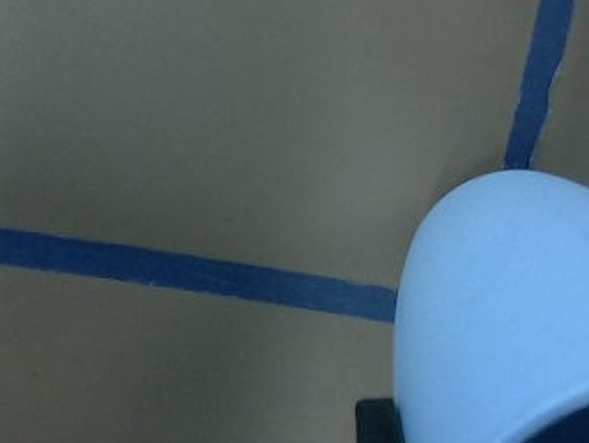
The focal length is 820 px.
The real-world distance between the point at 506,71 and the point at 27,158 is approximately 13 cm.
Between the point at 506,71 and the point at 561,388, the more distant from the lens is the point at 506,71.
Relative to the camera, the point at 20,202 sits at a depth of 22 cm.
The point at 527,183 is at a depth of 20 cm.
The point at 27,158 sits 22 cm from the camera.
